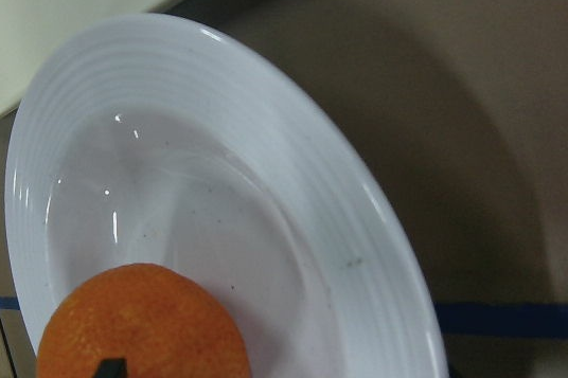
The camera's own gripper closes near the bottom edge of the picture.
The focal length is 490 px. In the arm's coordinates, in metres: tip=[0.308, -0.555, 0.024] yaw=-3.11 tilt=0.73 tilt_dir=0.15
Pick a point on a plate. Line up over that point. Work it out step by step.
Plate: pixel (163, 148)
Where the gripper would land: (300, 345)
Gap right in the picture ~ -0.054 m
Gap up in the picture ~ 0.069 m
Picture right, in the arm's axes = (cos(yaw), sin(yaw)) = (cos(-3.11), sin(-3.11)) = (-1.000, -0.032)
Picture up, in the arm's axes = (-sin(yaw), cos(yaw)) = (0.032, -1.000)
Move = gap right * picture right + gap up * picture up = -0.054 * (-1.000, -0.032) + 0.069 * (0.032, -1.000) = (0.056, -0.067) m
New position = tip + move = (0.308, -0.555) + (0.056, -0.067) = (0.364, -0.622) m
Distance to move = sqrt(0.056**2 + (-0.067)**2) = 0.087 m
Lined up to begin with (within 0.02 m)? 0.087 >= 0.02, so no
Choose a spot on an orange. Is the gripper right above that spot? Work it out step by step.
Orange: pixel (142, 313)
Where the gripper would land: (300, 345)
Gap right in the picture ~ -0.032 m
Gap up in the picture ~ 0.019 m
Picture right, in the arm's axes = (cos(yaw), sin(yaw)) = (cos(-3.11), sin(-3.11)) = (-1.000, -0.032)
Picture up, in the arm's axes = (-sin(yaw), cos(yaw)) = (0.032, -1.000)
Move = gap right * picture right + gap up * picture up = -0.032 * (-1.000, -0.032) + 0.019 * (0.032, -1.000) = (0.033, -0.018) m
New position = tip + move = (0.308, -0.555) + (0.033, -0.018) = (0.341, -0.573) m
Distance to move = sqrt(0.033**2 + (-0.018)**2) = 0.038 m
Lined up (within 0.02 m)? 0.038 >= 0.02, so no
